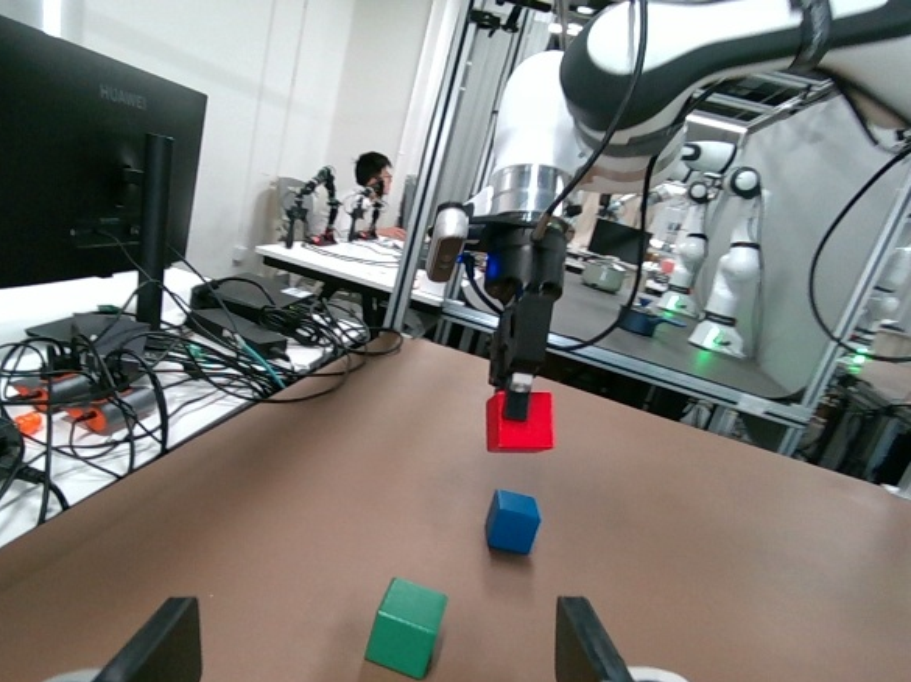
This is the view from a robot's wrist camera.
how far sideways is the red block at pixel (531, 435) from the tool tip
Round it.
right by 11 cm

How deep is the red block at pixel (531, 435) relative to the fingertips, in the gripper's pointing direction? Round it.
roughly 37 cm

